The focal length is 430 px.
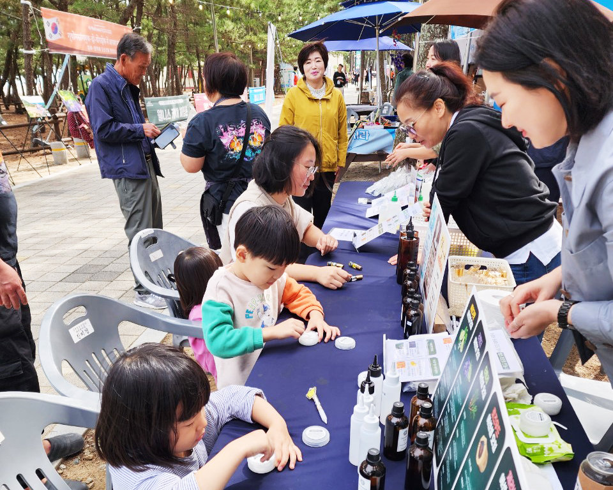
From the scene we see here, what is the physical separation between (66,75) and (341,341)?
776 inches

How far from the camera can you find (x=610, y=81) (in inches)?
38.2

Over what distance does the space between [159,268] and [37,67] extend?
3130 cm

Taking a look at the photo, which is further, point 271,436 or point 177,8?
point 177,8

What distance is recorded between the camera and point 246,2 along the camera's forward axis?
66.8 feet

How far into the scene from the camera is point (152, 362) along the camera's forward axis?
1133mm

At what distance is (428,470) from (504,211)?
1.43 metres

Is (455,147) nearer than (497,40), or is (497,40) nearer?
(497,40)

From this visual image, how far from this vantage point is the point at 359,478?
100 centimetres

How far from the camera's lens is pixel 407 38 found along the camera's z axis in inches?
521

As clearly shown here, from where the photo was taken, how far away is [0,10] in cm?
1600

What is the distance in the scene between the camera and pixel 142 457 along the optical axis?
3.64 ft

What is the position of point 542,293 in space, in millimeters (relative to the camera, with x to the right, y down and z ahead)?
(764, 158, 1399)

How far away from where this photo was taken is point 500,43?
1030 mm

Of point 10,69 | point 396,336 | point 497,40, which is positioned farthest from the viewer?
point 10,69

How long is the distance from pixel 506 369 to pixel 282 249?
83 centimetres

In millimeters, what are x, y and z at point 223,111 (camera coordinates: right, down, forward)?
(-584, -940, 3051)

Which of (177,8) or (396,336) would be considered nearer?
(396,336)

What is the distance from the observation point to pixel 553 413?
127 centimetres

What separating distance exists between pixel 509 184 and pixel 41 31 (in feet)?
66.5

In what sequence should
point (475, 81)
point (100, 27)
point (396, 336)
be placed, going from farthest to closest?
point (100, 27) → point (475, 81) → point (396, 336)

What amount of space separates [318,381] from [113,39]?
10618 mm

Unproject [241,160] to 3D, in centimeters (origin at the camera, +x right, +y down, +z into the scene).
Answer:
(-47, -61, 312)
